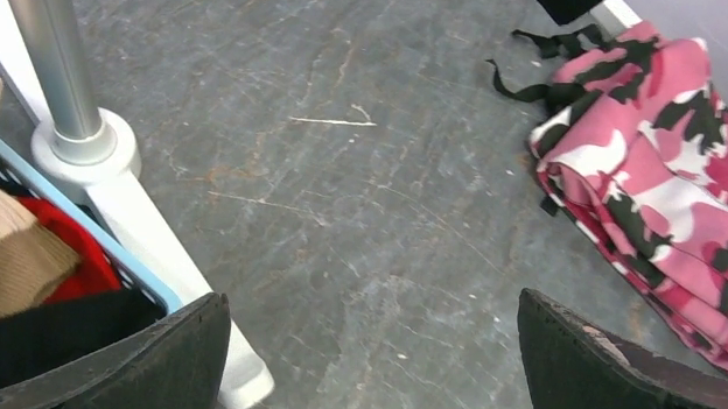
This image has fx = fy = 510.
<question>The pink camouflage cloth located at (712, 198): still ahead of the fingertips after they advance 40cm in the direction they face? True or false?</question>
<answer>false</answer>
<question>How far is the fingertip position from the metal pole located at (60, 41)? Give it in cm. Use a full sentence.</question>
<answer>The metal pole located at (60, 41) lies roughly 19.5cm from the fingertips.</answer>
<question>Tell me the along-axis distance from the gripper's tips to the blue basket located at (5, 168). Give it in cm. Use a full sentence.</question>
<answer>Ignoring sideways offset, the blue basket located at (5, 168) is ahead of the fingertips along the gripper's axis by 9.5cm.</answer>
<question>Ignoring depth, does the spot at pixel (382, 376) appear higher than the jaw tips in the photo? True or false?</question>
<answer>False.</answer>
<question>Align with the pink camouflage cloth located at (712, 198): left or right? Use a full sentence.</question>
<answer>Horizontally, the pink camouflage cloth located at (712, 198) is offset from the gripper to the right.</answer>
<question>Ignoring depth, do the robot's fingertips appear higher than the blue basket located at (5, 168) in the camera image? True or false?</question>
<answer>False.</answer>
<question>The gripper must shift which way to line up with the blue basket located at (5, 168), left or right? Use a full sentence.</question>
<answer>Relative to the end effector, the blue basket located at (5, 168) falls on the left.</answer>
